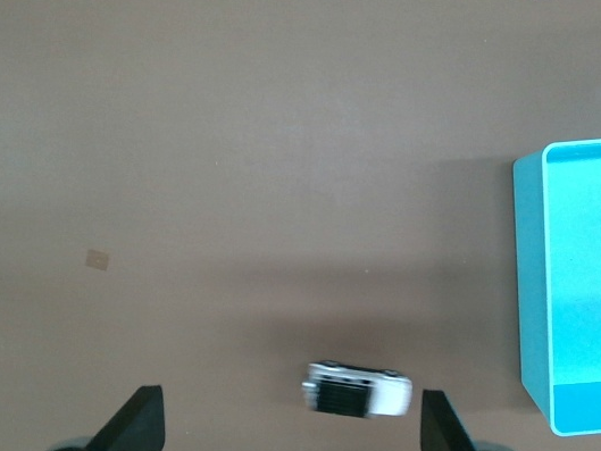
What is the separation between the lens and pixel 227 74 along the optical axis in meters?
0.56

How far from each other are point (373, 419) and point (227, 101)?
1.494 feet

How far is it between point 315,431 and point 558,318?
13.89 inches

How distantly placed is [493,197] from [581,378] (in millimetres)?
265

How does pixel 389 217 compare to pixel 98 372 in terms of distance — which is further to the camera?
pixel 98 372

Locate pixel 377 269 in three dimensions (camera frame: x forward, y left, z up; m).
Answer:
(0.561, -0.100, -0.057)

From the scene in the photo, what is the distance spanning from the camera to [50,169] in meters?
0.59

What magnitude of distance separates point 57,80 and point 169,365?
1.299ft

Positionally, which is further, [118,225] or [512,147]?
[118,225]

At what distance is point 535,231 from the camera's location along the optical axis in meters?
0.47

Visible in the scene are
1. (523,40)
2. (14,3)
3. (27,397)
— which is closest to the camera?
(523,40)

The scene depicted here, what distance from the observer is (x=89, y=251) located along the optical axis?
1.946 ft

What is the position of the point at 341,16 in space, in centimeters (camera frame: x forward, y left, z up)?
(54.0, -5.0, 25.5)

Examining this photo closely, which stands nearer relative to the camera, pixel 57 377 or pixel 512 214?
pixel 512 214

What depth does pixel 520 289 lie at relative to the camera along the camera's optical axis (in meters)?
0.54

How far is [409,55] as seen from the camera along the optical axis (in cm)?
53.6

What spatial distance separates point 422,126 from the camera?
542mm

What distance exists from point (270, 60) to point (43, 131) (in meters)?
0.31

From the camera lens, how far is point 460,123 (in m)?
0.54

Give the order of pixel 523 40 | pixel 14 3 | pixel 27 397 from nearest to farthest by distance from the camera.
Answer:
1. pixel 523 40
2. pixel 14 3
3. pixel 27 397

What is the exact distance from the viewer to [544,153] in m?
0.42

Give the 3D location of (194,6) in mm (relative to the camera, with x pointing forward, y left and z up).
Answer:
(554, 129, 269)

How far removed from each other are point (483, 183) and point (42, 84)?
1.876 feet
